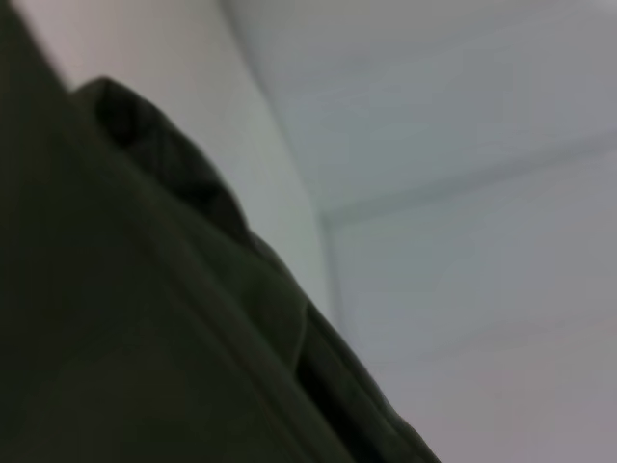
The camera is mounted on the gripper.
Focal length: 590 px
<question>Pick the farther one: point (294, 177) or point (597, 342). Tell me briefly.</question>
<answer>Seen from the camera, of point (294, 177) and point (597, 342) the further one is point (294, 177).</answer>
<question>How far apart are point (287, 105) and point (527, 201) in real space, point to point in millimeters? Tell me briefly.</question>
<answer>Straight-line distance, point (287, 105) to point (527, 201): 483 mm.</answer>
<question>Tell me how far into the scene point (527, 201) sits, measured from the camera. Use millimeters. Tell me briefly.</question>
<answer>In camera coordinates, point (527, 201) has a depth of 1109 mm.</answer>
